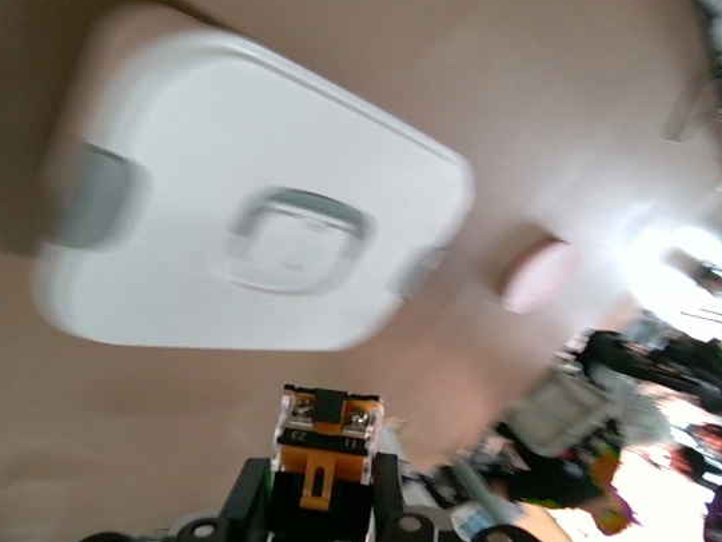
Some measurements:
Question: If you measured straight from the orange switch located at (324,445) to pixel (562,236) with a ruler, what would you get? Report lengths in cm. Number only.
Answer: 98.1

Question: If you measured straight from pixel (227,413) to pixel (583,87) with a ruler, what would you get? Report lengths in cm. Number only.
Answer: 71.6

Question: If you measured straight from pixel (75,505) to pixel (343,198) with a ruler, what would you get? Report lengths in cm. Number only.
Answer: 65.8

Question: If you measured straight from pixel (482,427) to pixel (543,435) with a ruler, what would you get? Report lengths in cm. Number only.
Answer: 70.3

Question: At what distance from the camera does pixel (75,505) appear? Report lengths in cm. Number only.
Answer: 73.5

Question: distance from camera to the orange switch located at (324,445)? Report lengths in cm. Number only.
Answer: 14.8

